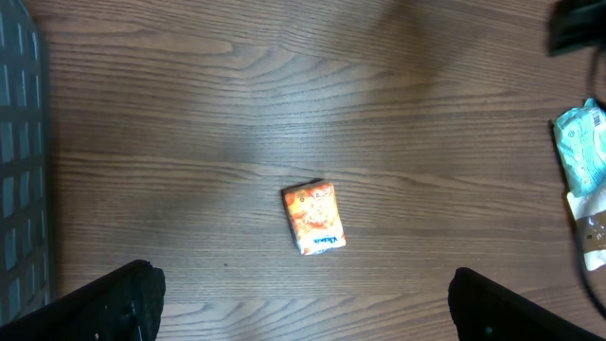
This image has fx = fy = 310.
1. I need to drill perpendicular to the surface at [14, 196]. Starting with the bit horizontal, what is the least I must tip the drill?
11°
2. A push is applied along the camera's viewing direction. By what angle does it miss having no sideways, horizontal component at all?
16°
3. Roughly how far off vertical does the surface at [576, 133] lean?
84°
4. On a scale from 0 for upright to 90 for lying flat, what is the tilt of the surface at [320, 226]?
82°
